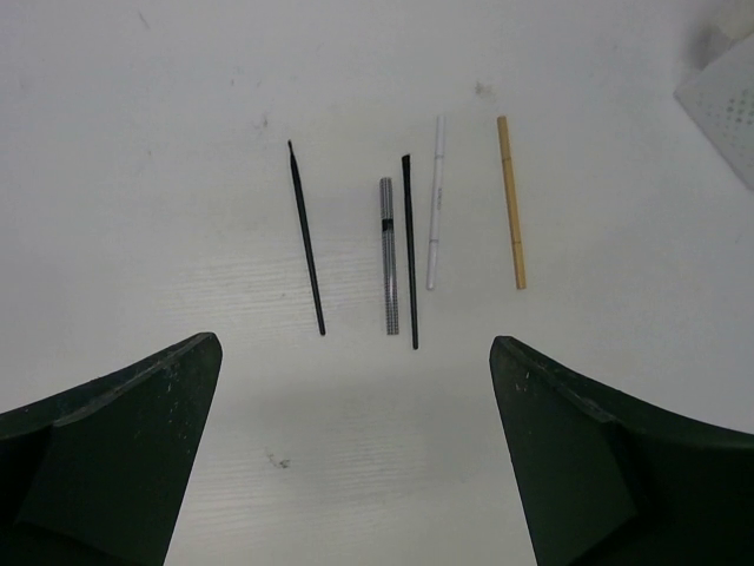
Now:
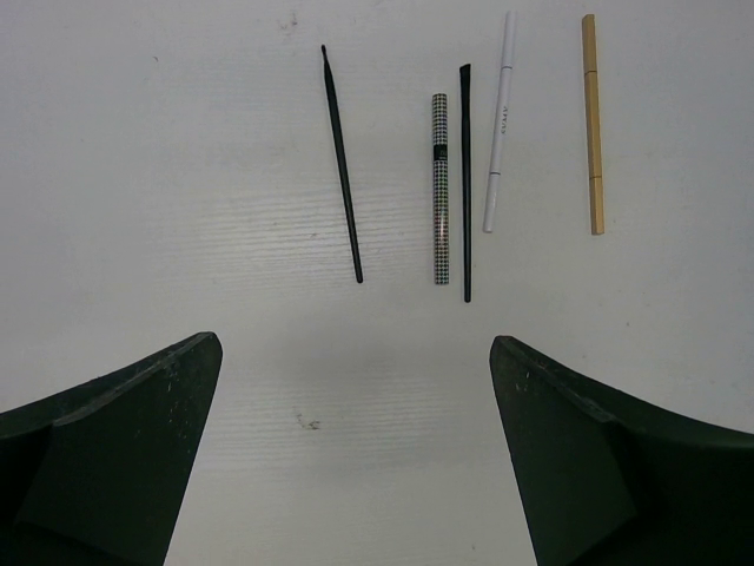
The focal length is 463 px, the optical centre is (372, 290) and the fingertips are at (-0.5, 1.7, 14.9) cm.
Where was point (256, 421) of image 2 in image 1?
[229, 463]
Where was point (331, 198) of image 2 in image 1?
[297, 264]
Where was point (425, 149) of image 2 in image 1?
[375, 222]
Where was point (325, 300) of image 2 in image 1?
[292, 351]
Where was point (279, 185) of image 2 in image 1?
[253, 254]
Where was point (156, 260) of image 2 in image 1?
[142, 320]
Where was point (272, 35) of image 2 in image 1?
[247, 133]
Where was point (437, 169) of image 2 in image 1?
[385, 238]
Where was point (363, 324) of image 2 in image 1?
[326, 371]
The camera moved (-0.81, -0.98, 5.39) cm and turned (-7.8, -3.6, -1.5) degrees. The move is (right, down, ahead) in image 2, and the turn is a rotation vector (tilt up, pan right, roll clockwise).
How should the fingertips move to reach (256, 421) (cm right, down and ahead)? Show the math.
Match in image 1: (229, 463)
Lens distortion: small
Corrected for the turn = (229, 463) rotated by (7.8, 3.6, 1.5) degrees = (262, 389)
Disparity in y = 389 − 421 = -32 px
Pixels from centre = 389 − 290 = 99 px
Depth = (focal length × move down − pixels from centre × move ahead) ÷ disparity = (463 × (-0.98) − 99 × 5.39) ÷ (-32) = (-453.74 − 533.61) ÷ (-32) = -987.35 ÷ (-32) = 30.9 cm
Right of the camera = (x − centre x) × depth ÷ focal length = (256 − 372) × 30.9 ÷ 463 = -7.7 cm
Down from the camera = (y − centre y) × depth ÷ focal length = (421 − 290) × 30.9 ÷ 463 = 8.7 cm
From the fingertips = (right, down, depth) − fingertips = (-7.7, 8.7, 30.9) − (-0.5, 1.7, 14.9) = (-7.2, 7.0, 16.0) cm
Between the fingers? no
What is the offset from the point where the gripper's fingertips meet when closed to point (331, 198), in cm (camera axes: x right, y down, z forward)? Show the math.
Match in image 1: (297, 264)
Lens distortion: small
Corrected for the turn = (297, 264) rotated by (7.8, 3.6, 1.5) degrees = (327, 199)
Disparity in x = 327 − 331 = -4 px, too small to triangulate
Estimated depth ≈ 31.2 cm
Right of the camera = (x − centre x) × depth ÷ focal length = (331 − 372) × 31.2 ÷ 463 = -2.8 cm
Down from the camera = (y − centre y) × depth ÷ focal length = (198 − 290) × 31.2 ÷ 463 = -6.2 cm
From the fingertips = (right, down, depth) − fingertips = (-2.8, -6.2, 31.2) − (-0.5, 1.7, 14.9) = (-2.3, -7.9, 16.3) cm
Between the fingers? no
